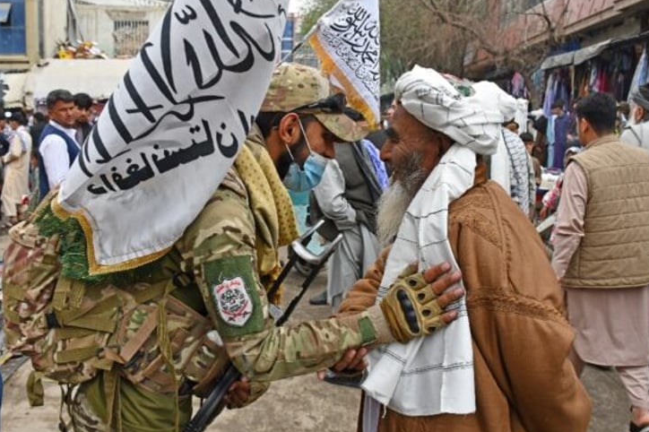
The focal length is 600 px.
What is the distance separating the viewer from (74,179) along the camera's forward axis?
4.68ft

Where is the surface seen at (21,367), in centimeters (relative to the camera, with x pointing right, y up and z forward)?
(-220, -110, 428)

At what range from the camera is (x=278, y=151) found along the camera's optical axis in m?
1.91

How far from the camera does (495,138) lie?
1703mm

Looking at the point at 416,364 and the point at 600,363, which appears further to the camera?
the point at 600,363

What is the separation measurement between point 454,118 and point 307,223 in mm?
4199

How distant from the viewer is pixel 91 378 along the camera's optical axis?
166 cm

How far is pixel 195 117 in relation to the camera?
1400 millimetres

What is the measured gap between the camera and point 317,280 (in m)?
6.78

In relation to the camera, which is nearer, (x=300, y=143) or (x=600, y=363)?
(x=300, y=143)

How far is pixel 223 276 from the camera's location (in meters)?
1.42

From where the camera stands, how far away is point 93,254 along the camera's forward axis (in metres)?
1.48

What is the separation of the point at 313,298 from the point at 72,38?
30.2 metres

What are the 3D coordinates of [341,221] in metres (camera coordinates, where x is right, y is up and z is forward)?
(0.12, -0.04, 4.26)

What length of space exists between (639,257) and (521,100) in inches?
143

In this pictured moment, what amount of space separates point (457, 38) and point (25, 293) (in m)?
18.5

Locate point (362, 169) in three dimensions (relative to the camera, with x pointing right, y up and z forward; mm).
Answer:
(276, 337, 4360)

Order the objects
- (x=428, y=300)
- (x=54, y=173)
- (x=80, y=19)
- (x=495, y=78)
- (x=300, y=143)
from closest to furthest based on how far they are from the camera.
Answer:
1. (x=428, y=300)
2. (x=300, y=143)
3. (x=54, y=173)
4. (x=495, y=78)
5. (x=80, y=19)

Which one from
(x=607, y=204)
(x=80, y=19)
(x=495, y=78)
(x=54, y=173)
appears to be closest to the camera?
(x=607, y=204)

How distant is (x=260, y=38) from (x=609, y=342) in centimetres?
299

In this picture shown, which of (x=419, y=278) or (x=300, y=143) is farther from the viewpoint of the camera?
(x=300, y=143)

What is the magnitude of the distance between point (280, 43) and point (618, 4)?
1334 cm

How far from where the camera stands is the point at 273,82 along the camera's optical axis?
1.92m
